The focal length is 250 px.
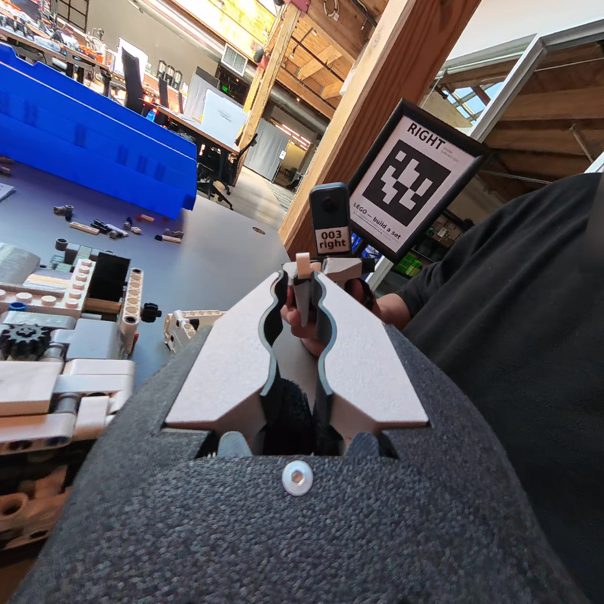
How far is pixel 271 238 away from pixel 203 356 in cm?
57.6

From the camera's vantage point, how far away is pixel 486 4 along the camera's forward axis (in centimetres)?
219.4

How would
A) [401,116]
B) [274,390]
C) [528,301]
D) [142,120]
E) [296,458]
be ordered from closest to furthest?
[296,458], [274,390], [528,301], [142,120], [401,116]

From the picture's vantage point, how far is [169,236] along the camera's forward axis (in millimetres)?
370

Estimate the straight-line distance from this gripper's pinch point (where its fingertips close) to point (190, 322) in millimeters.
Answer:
105

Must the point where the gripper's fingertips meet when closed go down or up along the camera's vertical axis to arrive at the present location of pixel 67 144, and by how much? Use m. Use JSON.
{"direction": "up", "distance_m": 0.189}

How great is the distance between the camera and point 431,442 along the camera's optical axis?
2.34 inches

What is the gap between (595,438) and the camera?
18.1 centimetres

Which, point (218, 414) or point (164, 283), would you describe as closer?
point (218, 414)

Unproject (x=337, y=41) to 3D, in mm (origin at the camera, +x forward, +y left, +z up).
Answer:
(4131, -577, 4244)

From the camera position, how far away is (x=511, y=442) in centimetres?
21.7

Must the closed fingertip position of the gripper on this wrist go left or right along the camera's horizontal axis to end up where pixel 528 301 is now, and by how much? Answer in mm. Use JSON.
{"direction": "right", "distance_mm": 232}

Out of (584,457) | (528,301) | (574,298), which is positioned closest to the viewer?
(584,457)

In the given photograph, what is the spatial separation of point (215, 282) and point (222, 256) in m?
0.09

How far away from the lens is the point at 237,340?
0.290ft

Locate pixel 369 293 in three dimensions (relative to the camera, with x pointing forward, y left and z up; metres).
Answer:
(0.301, -0.080, 0.010)

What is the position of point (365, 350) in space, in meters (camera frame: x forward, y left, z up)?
(0.085, -0.021, -0.016)

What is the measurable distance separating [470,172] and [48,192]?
75.7 cm

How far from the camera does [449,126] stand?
57.5 centimetres

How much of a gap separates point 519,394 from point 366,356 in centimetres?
23.6

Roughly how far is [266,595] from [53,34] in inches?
181.65

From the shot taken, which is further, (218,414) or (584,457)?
(584,457)

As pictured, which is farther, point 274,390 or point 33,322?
point 33,322

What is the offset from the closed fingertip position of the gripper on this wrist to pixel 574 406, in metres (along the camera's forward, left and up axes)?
(0.043, -0.211, -0.095)

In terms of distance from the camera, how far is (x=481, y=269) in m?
0.33

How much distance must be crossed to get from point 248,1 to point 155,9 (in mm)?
1778

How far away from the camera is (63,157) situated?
335 mm
